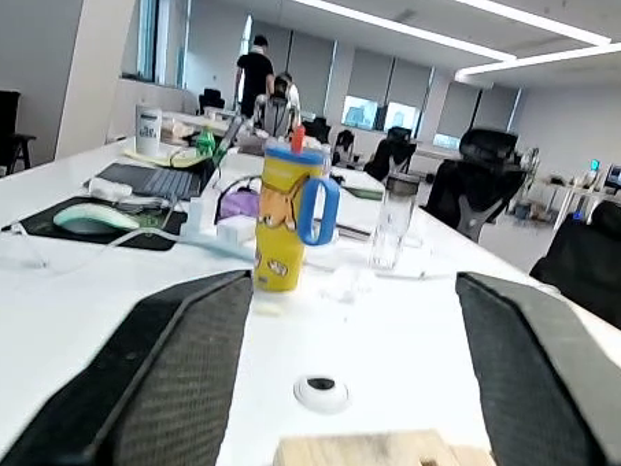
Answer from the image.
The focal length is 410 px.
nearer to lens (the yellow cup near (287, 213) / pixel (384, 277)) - The yellow cup near (287, 213)
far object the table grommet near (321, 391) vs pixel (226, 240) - Pixel (226, 240)
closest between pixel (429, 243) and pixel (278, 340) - Pixel (278, 340)
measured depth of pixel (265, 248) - 61cm
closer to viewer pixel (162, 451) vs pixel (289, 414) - Pixel (162, 451)
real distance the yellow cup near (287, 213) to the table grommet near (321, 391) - 26cm
